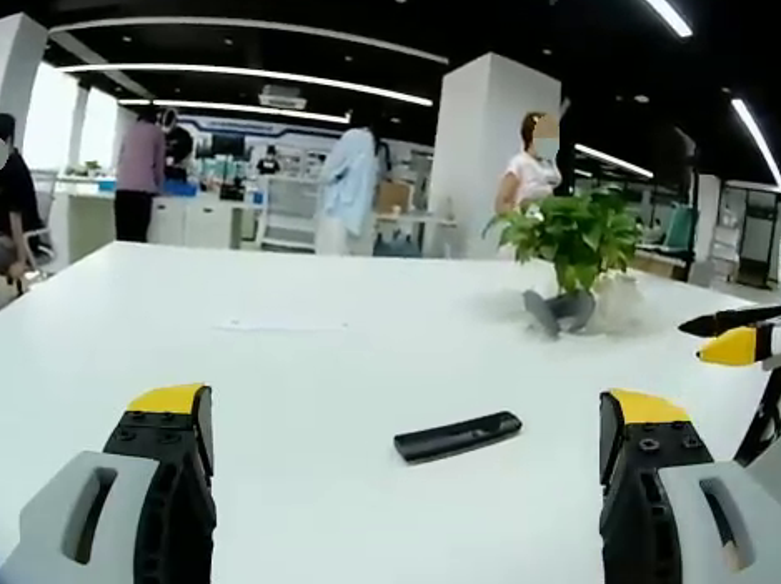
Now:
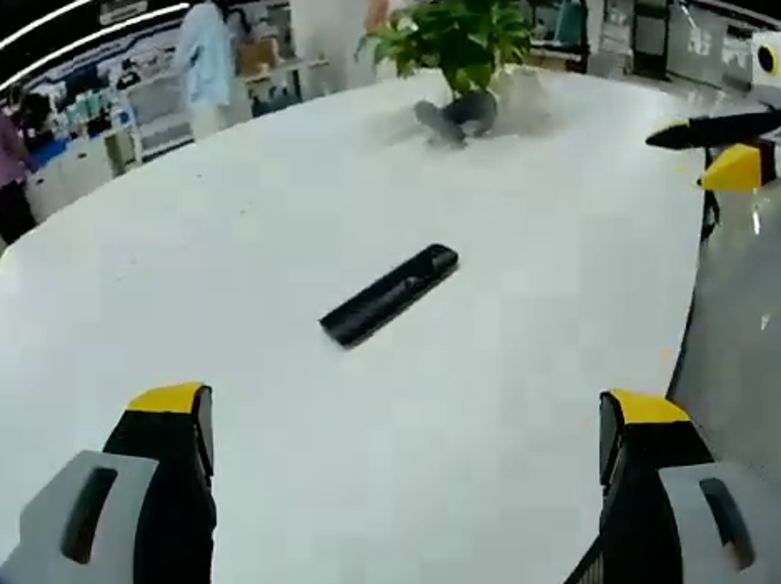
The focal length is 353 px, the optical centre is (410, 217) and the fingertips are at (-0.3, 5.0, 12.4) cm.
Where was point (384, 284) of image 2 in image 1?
[455, 428]
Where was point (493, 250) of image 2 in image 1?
[557, 429]
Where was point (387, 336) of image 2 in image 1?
[445, 468]
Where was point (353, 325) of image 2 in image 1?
[421, 449]
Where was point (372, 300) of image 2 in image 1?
[441, 436]
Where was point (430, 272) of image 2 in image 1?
[496, 430]
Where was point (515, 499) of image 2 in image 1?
out of view
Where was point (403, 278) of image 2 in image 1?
[472, 429]
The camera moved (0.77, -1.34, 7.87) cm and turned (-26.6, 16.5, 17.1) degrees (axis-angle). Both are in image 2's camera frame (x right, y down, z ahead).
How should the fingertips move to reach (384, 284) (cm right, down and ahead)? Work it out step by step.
Same point in image 1: (455, 428)
Lens distortion: too large to triangulate
Depth by eye ≈ 32.7 cm
Right of the camera = (x - centre x) · depth / focal length = (384 - 410) · 32.7 / 353 = -2.4 cm
Down from the camera = (y - centre y) · depth / focal length = (284 - 217) · 32.7 / 353 = 6.2 cm
From the fingertips = (right, down, depth) - fingertips = (-2.4, 6.2, 32.7) - (-0.3, 5.0, 12.4) = (-2.1, 1.2, 20.3) cm
Would the fingertips close on that exact spot? no
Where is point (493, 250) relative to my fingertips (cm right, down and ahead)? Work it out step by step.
Same point in image 1: (557, 429)
Lens distortion: too large to triangulate
Depth by eye ≈ 37.7 cm
Right of the camera ≈ 9.0 cm
Down from the camera ≈ 3.6 cm
From the fingertips = (right, down, depth) - fingertips = (9.0, 3.6, 37.7) - (-0.3, 5.0, 12.4) = (9.3, -1.4, 25.3) cm
Would the fingertips close on that exact spot? no
